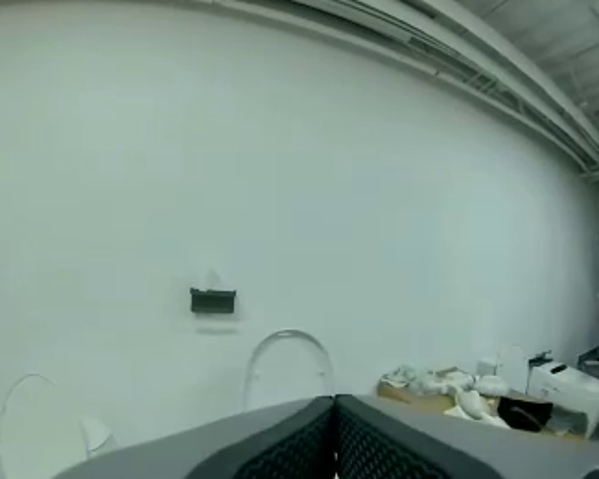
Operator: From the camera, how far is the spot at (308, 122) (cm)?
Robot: 127.0 cm
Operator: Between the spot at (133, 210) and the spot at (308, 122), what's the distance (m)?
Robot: 0.845 m
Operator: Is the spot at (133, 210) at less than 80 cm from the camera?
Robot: nope
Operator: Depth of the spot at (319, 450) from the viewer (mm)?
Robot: 87 mm
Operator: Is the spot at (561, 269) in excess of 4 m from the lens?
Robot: nope
